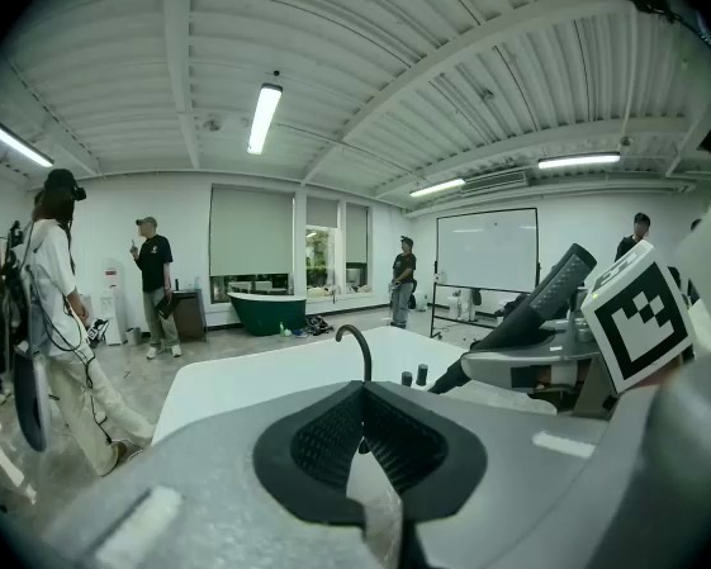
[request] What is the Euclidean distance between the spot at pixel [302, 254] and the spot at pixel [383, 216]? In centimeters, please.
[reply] Roughly 227.2 centimeters in a straight line.
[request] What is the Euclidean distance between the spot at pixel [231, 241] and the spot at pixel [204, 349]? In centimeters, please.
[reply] Roughly 181.7 centimeters in a straight line.
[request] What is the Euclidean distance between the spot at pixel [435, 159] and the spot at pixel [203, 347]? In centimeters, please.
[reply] Roughly 447.2 centimeters in a straight line.
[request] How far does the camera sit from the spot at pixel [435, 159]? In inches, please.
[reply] 107.9 inches from the camera.
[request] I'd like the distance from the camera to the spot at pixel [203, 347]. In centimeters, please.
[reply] Its depth is about 210.7 centimeters.
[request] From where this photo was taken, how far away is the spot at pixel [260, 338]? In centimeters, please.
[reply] 258.7 centimeters.
